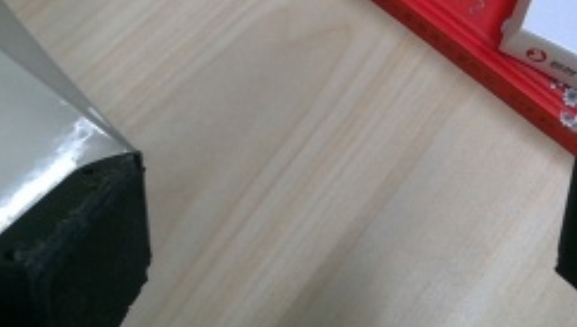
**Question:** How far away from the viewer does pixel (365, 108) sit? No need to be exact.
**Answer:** approx. 17cm

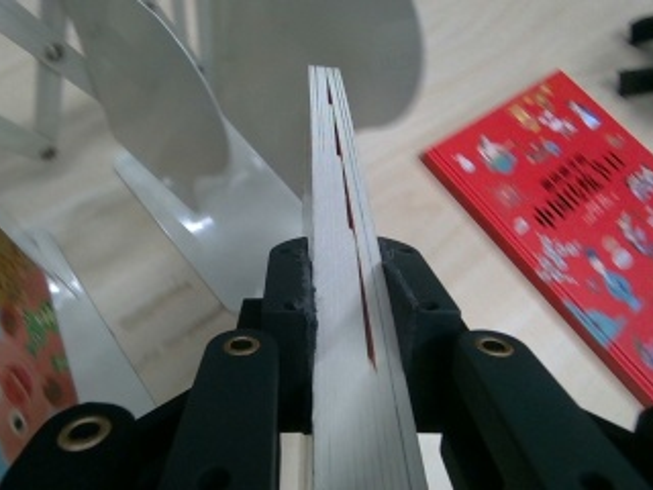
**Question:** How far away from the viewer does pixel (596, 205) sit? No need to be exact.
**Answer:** approx. 34cm

